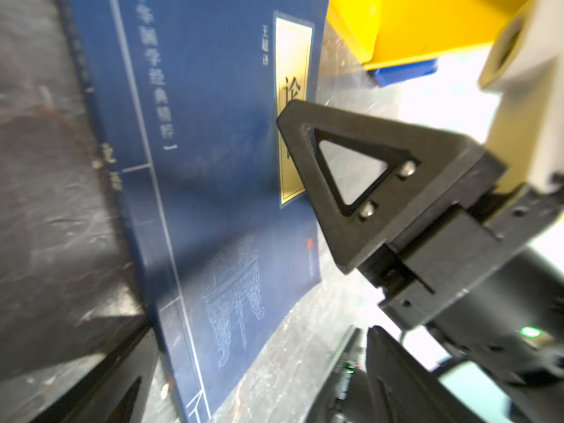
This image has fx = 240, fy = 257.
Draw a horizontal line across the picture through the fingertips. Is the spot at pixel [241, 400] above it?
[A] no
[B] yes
A
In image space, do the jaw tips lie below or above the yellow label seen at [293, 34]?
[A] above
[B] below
B
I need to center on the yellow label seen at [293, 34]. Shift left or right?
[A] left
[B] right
B
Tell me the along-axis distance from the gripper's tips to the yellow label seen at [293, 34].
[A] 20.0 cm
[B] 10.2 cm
B
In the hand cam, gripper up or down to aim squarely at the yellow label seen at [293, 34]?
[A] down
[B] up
B
